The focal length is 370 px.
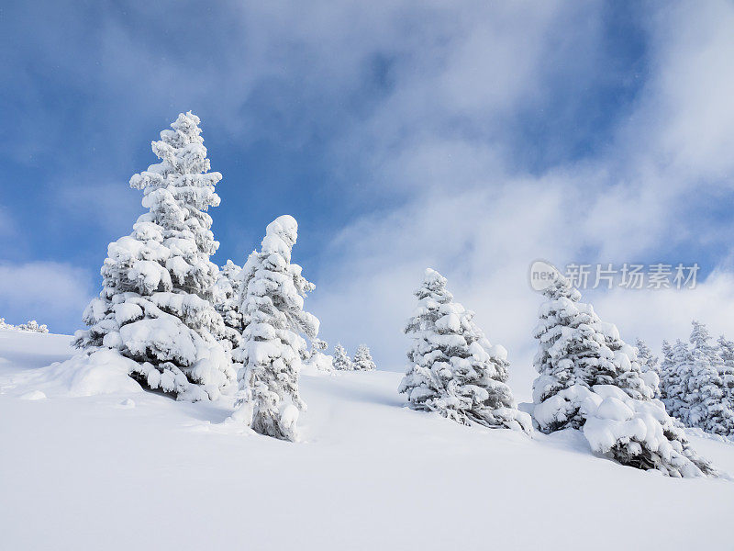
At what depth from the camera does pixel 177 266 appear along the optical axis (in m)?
12.7

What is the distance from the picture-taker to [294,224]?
11.5 m

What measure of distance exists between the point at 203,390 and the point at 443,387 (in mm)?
9091

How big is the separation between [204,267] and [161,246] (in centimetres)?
159

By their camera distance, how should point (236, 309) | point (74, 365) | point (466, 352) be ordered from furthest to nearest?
point (236, 309) > point (466, 352) > point (74, 365)

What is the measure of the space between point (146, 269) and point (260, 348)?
519 cm

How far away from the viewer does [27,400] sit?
7855 mm

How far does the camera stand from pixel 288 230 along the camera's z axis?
11477mm

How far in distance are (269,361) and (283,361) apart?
0.40 meters

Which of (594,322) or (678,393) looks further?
(678,393)

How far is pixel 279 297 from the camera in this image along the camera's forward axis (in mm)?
11039

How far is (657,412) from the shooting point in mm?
12844

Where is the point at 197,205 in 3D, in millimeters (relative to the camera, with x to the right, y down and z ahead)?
(-6985, -2896, 15125)

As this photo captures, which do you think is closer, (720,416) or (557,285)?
(557,285)

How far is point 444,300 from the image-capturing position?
674 inches

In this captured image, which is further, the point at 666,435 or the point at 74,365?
the point at 666,435

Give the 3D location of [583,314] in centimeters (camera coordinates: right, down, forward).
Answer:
(968, 174, 1636)

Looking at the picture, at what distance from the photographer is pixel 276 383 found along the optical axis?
10023 mm

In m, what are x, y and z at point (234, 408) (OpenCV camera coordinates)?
(-3.93, 3.93, 10.87)

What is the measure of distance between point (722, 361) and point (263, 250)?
41.1 m

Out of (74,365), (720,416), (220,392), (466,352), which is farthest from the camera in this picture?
(720,416)

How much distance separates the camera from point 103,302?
493 inches

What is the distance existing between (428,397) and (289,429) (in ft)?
25.7
